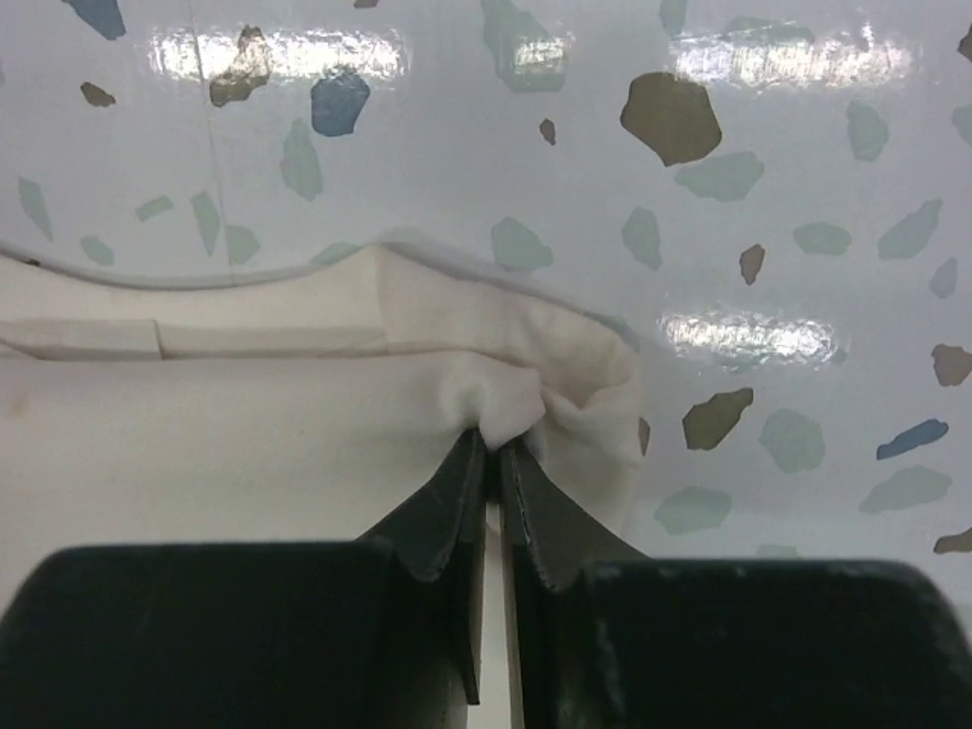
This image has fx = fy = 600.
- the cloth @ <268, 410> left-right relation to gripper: left
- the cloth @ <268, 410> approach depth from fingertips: 0.7 centimeters
